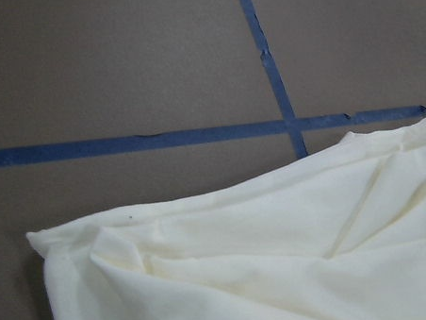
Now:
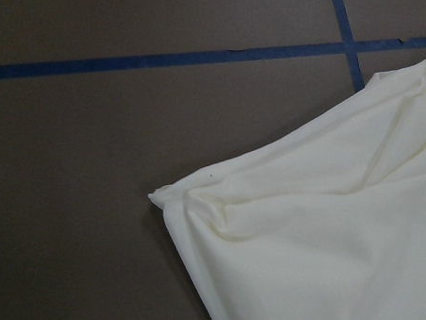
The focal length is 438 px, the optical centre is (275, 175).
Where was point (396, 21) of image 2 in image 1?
[339, 94]
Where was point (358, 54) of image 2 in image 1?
[303, 133]
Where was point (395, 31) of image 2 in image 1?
[340, 106]
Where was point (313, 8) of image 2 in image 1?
[244, 81]
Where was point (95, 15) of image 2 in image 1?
out of view
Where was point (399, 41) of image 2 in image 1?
[346, 116]
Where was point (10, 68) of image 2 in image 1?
out of view
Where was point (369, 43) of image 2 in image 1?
[314, 121]
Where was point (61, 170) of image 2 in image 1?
out of view
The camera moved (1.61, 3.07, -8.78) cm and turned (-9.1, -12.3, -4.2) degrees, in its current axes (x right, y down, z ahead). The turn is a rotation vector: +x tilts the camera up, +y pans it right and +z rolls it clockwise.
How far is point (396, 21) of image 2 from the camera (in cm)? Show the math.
Match in image 1: (339, 94)
Lens distortion: small
Corrected for the turn = (339, 94) rotated by (9.1, 12.3, 4.2) degrees = (454, 21)
Parallax in x = 454 − 396 = 58 px
Pixels from centre = 454 − 275 = 179 px
Depth = (focal length × move right − pixels from centre × move ahead) / parallax = (438 × 1.61 − 179 × (-8.78)) / 58 = (705.18 − (-1571.62)) / 58 = 2276.8 / 58 = 39.3 cm
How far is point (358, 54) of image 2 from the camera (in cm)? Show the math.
Match in image 1: (303, 133)
Lens distortion: small
Corrected for the turn = (303, 133) rotated by (9.1, 12.3, 4.2) degrees = (409, 64)
Parallax in x = 409 − 358 = 51 px
Pixels from centre = 409 − 275 = 134 px
Depth = (focal length × move right − pixels from centre × move ahead) / parallax = (438 × 1.61 − 134 × (-8.78)) / 51 = (705.18 − (-1176.52)) / 51 = 1881.7 / 51 = 36.9 cm
